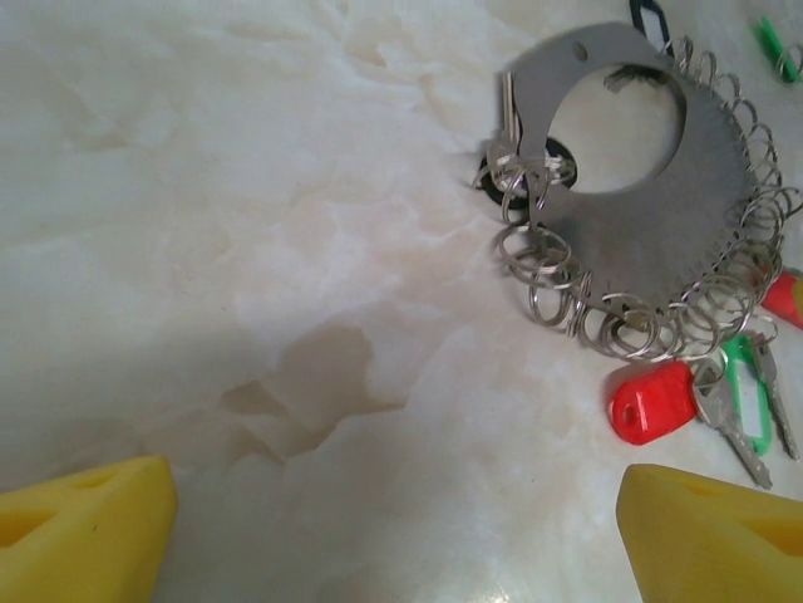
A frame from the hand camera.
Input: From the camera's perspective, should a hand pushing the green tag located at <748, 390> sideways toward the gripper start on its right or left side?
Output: Right
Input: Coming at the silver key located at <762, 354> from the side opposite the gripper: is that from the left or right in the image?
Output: Right
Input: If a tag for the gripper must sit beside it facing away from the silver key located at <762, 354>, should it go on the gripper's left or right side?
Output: Left
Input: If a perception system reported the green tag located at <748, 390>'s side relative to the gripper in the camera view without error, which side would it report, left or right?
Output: Right
